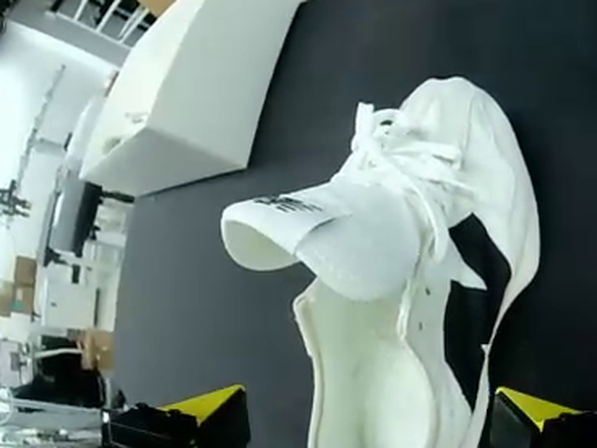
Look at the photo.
the spot at pixel (x=281, y=159) camera depth: 37.4 cm
the spot at pixel (x=583, y=320) camera distance: 15.0 cm
estimated depth of the spot at pixel (x=148, y=125): 31.3 cm
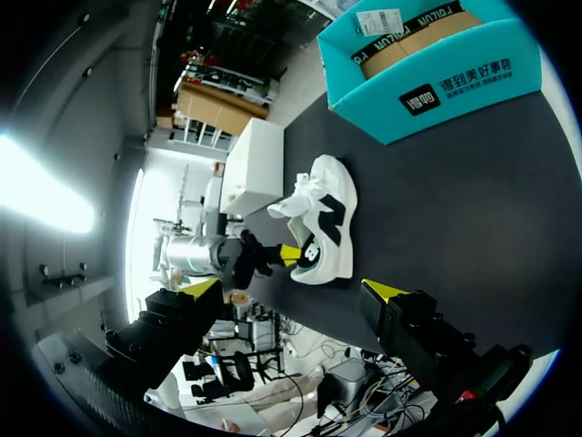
the spot at pixel (x=431, y=187) camera depth: 25.5 cm
the spot at pixel (x=401, y=262) camera distance: 28.7 cm
estimated depth of the spot at pixel (x=376, y=84): 19.4 cm
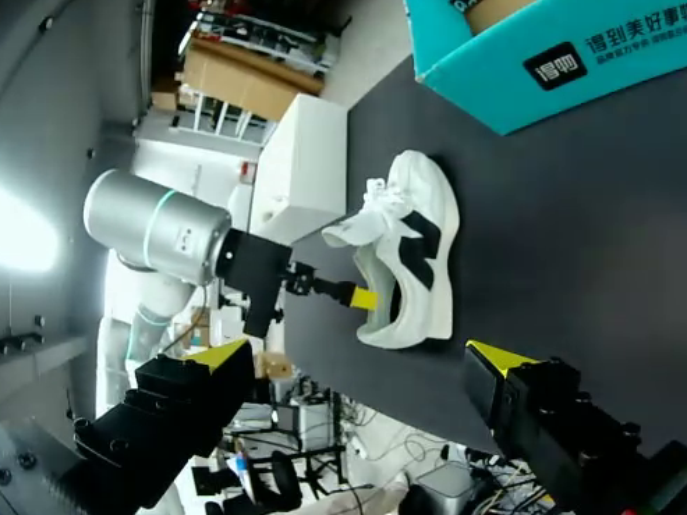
the spot at pixel (x=197, y=151) camera depth: 443.7 cm
the spot at pixel (x=397, y=21) camera distance: 188.3 cm
estimated depth of the spot at pixel (x=314, y=395): 203.9 cm
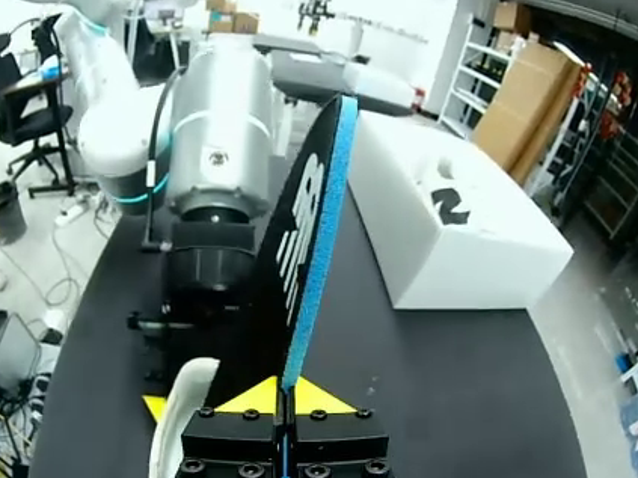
the spot at pixel (x=377, y=353) camera depth: 35.9 cm
the spot at pixel (x=371, y=235) camera distance: 50.8 cm
estimated depth of the spot at pixel (x=355, y=364): 34.0 cm
